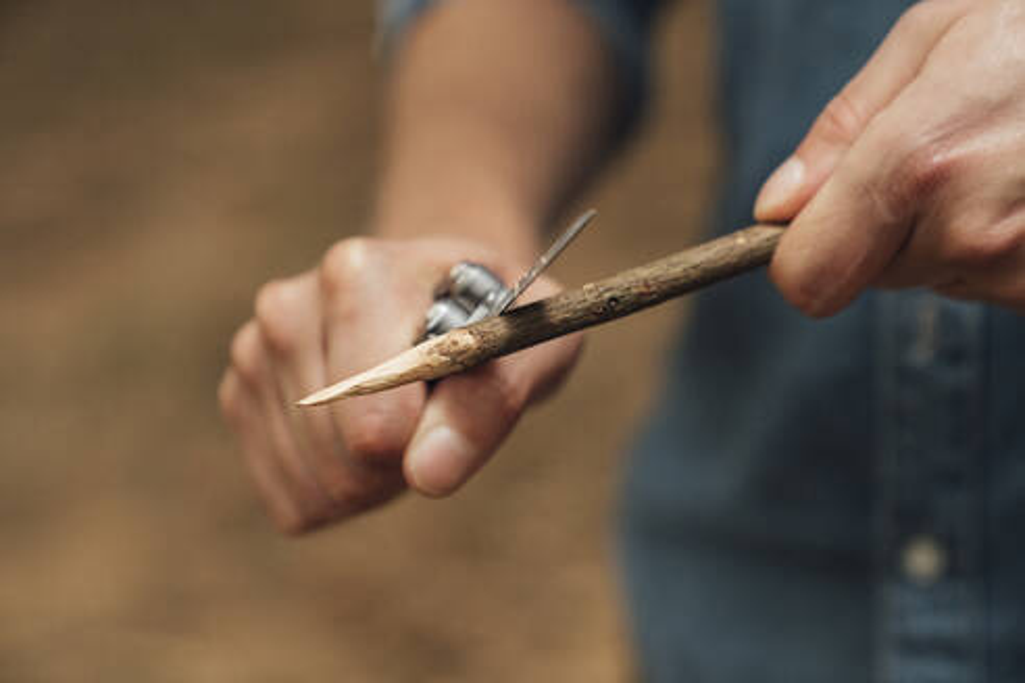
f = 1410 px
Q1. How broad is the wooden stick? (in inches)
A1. 0.5 inches

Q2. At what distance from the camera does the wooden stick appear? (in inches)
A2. 16.8 inches

